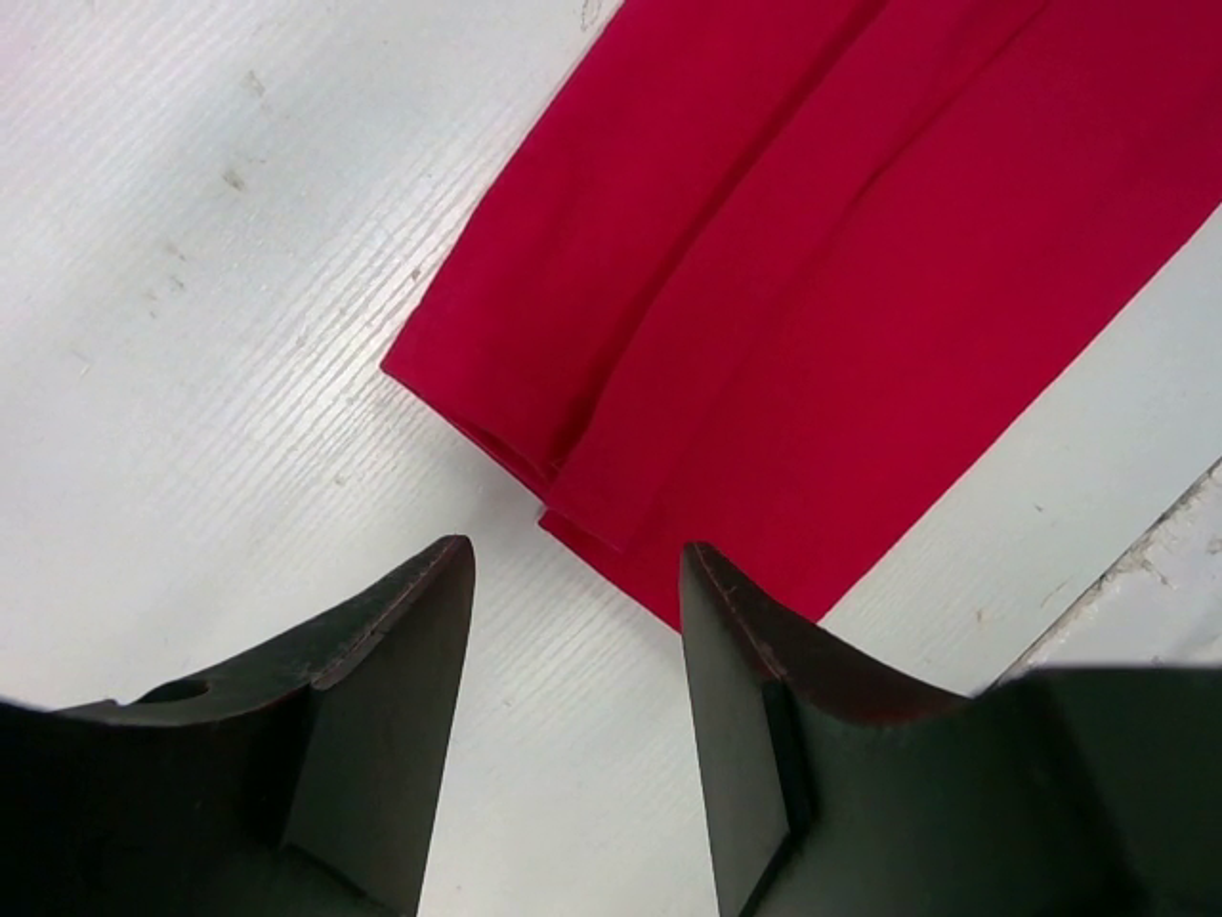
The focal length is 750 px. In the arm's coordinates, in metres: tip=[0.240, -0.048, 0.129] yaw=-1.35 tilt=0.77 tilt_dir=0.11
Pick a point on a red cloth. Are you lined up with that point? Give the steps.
Red cloth: at (799, 239)
Where the gripper would land if lowered straight down: (554, 489)
Offset right in the picture ≈ 0.082 m
Offset up in the picture ≈ 0.082 m
Picture right, in the arm's axes = (cos(yaw), sin(yaw)) = (cos(-1.35), sin(-1.35)) = (0.219, -0.976)
Picture up, in the arm's axes = (-sin(yaw), cos(yaw)) = (0.976, 0.219)
Move = offset right × picture right + offset up × picture up = 0.082 × (0.219, -0.976) + 0.082 × (0.976, 0.219) = (0.098, -0.062) m
Target = tip + move = (0.240, -0.048) + (0.098, -0.062) = (0.338, -0.110) m
Distance to move = √(0.098² + (-0.062)²) = 0.116 m
Lined up (within 0.02 m)? 0.116 ≥ 0.02, so no
